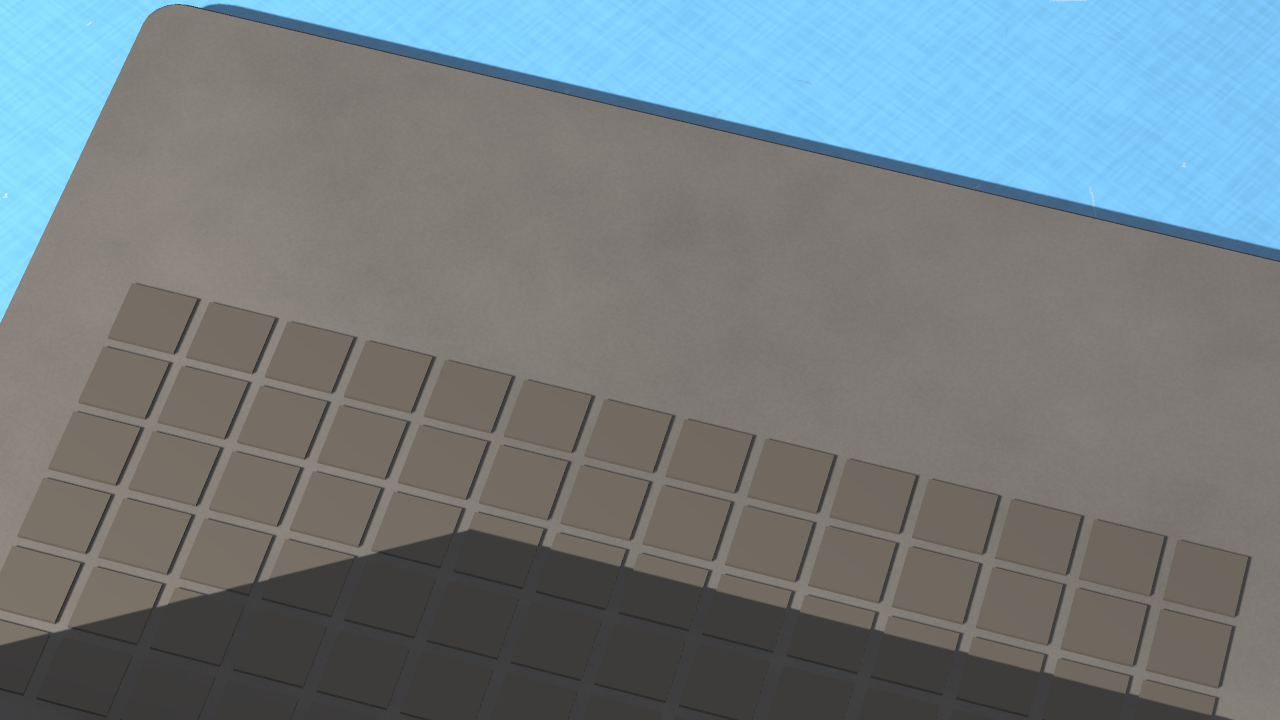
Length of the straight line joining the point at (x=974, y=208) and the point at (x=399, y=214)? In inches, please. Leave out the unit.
5.4
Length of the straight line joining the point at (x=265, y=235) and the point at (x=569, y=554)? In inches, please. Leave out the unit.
4.5
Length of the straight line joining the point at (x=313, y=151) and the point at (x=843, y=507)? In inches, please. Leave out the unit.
6.3
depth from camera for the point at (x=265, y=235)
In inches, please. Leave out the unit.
36.5
